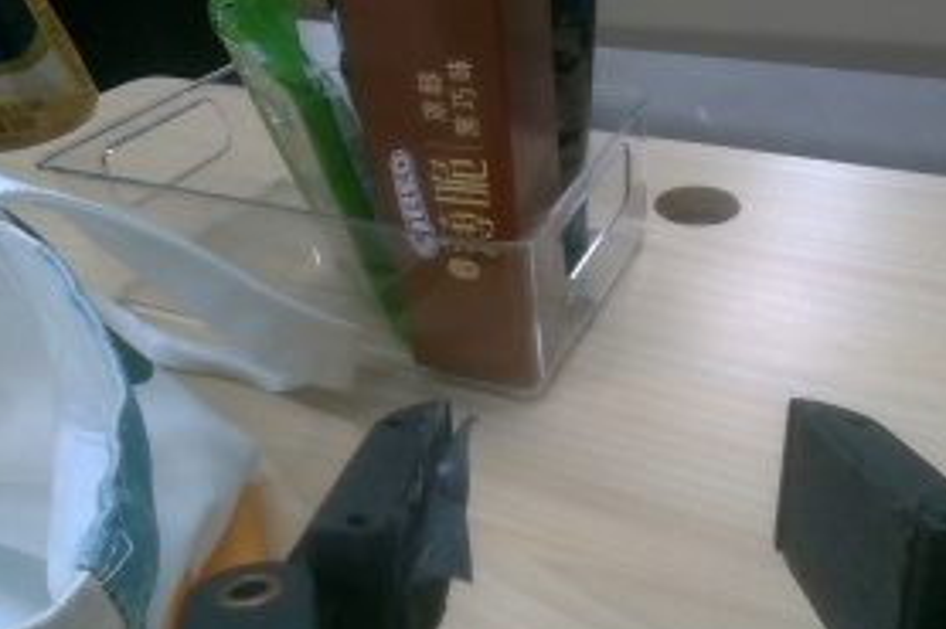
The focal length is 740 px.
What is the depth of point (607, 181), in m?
0.330
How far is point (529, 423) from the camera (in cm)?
30.5
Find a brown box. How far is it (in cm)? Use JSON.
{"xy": [447, 56], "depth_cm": 22.5}
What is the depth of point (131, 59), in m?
1.379
